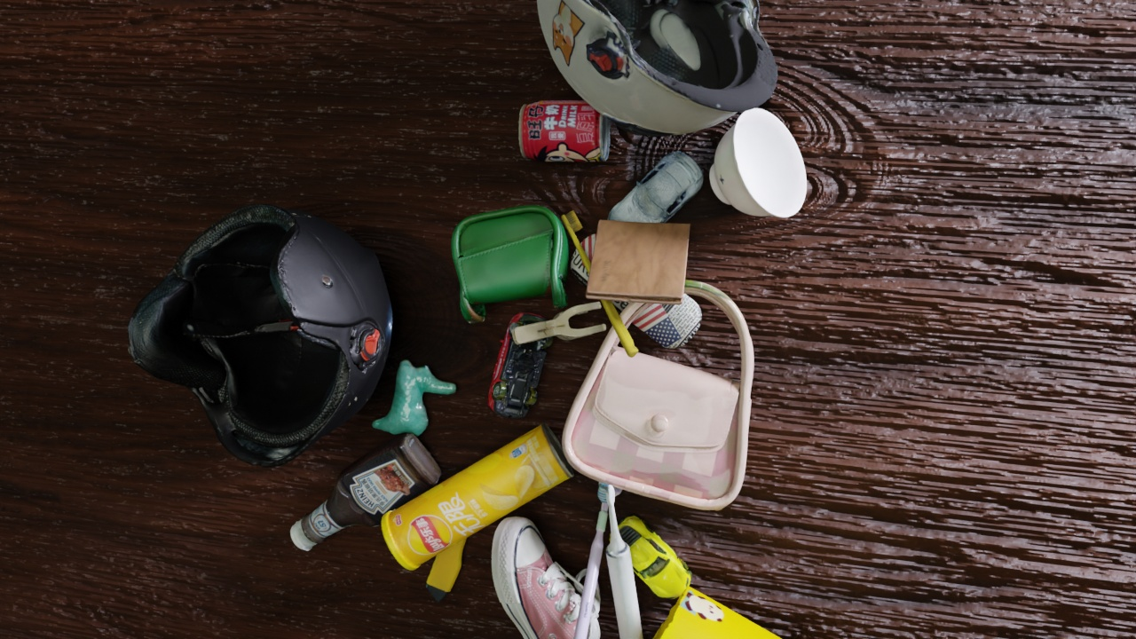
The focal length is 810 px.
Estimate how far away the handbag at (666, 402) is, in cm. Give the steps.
Edges: (689, 280), (690, 508)
Actual size parallel to the image plane ≈ 24.2 cm
Size in the image = √((690 - 689)² + (508 - 280)²) = 228 px
Distance from the camera = focal length · actual size / size in the image = 810 · 24.2 / 228 = 86.0 cm
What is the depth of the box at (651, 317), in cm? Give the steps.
Edges: (572, 254), (695, 334)
Actual size parallel to the image plane ≈ 16.2 cm
Size in the image = √((695 - 572)² + (334 - 254)²) = 147 px
Distance from the camera = focal length · actual size / size in the image = 810 · 16.2 / 147 = 89.3 cm
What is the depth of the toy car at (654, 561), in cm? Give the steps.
Edges: (618, 524), (683, 593)
Actual size parallel to the image plane ≈ 10.6 cm
Size in the image = √((683 - 618)² + (593 - 524)²) = 95 px
Distance from the camera = focal length · actual size / size in the image = 810 · 10.6 / 95 = 90.4 cm
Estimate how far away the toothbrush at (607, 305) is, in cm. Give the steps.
Edges: (566, 213), (634, 355)
Actual size parallel to the image plane ≈ 16.8 cm
Size in the image = √((634 - 566)² + (355 - 213)²) = 157 px
Distance from the camera = focal length · actual size / size in the image = 810 · 16.8 / 157 = 86.7 cm
